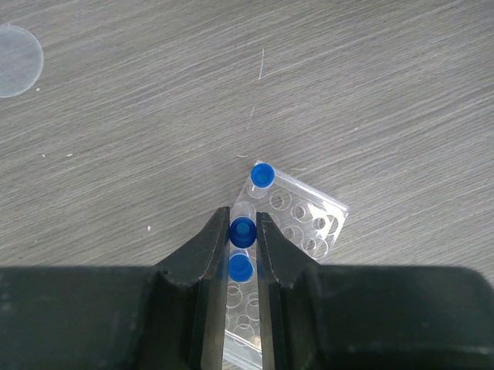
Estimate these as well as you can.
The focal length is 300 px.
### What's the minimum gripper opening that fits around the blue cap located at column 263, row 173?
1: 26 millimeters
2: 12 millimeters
2: 12 millimeters

